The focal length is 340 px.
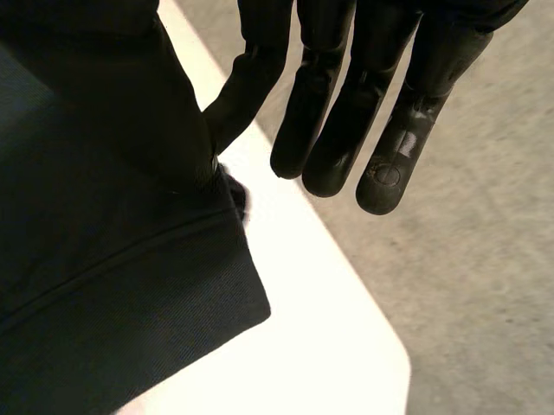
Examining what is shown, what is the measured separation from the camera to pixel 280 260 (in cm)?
54.6

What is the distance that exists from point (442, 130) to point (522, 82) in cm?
13.8

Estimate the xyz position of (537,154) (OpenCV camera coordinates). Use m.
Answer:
(0.446, -0.085, 0.570)

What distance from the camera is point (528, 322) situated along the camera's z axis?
627mm

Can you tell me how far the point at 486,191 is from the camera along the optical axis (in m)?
0.614

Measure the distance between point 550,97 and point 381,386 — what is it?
21.83 inches

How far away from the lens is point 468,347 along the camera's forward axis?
0.683 metres

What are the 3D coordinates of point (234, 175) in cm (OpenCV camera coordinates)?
(-6.8, -4.9, 58.1)

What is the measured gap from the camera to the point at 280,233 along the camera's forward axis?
594mm

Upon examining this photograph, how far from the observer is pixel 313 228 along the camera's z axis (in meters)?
0.713

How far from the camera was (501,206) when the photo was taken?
0.609 m

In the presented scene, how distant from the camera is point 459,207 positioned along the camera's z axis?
0.640 metres

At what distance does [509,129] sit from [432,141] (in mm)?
122

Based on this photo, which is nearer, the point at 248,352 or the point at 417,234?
the point at 248,352

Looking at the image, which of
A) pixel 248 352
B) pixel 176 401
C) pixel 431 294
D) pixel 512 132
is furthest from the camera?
pixel 431 294

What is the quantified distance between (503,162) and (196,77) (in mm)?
593

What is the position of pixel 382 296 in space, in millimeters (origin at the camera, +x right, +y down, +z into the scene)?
(236, 201, 742)

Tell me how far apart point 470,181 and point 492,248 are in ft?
0.432

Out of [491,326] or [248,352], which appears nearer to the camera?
[248,352]

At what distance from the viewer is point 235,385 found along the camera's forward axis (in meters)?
0.359

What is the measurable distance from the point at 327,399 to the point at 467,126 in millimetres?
511

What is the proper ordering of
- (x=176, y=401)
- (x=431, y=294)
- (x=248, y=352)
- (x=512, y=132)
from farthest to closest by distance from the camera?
(x=431, y=294) > (x=512, y=132) > (x=248, y=352) > (x=176, y=401)
